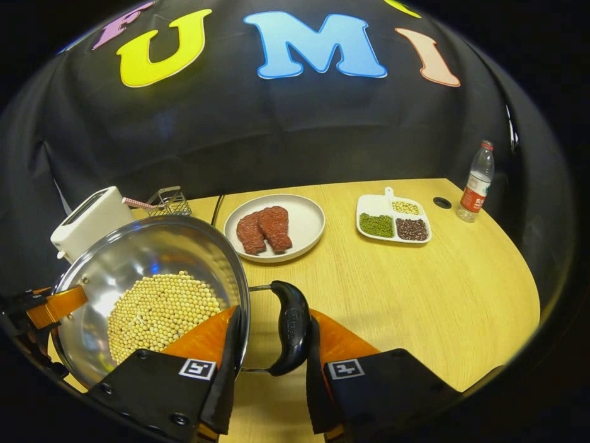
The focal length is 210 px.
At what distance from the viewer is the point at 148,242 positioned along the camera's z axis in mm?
213

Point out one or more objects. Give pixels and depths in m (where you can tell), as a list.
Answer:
- light wooden counter (402,296): 0.266 m
- plastic bottle (475,183)

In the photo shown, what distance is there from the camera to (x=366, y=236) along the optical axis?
389mm

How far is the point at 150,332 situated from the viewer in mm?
144

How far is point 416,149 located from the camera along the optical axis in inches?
20.66

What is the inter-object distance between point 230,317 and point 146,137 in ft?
2.149

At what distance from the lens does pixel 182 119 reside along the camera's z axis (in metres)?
0.439

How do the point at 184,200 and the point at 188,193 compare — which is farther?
the point at 188,193

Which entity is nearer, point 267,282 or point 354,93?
point 267,282

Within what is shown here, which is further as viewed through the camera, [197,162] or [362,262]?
[197,162]

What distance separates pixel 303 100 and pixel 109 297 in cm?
61.6

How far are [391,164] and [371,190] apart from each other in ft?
0.443

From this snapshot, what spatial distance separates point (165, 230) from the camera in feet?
0.685

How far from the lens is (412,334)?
0.680 ft

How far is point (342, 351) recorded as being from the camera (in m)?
0.078

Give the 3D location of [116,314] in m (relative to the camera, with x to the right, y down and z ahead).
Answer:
(-0.224, 0.137, 0.156)

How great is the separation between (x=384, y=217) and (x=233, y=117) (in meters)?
0.468

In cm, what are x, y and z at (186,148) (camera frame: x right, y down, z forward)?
(-31.3, -25.0, 50.3)
